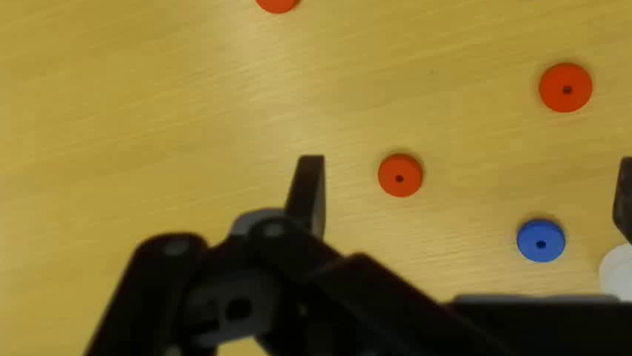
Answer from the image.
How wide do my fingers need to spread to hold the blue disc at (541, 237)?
My estimate is 0.038 m.
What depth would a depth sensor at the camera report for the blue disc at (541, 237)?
That's 0.449 m.
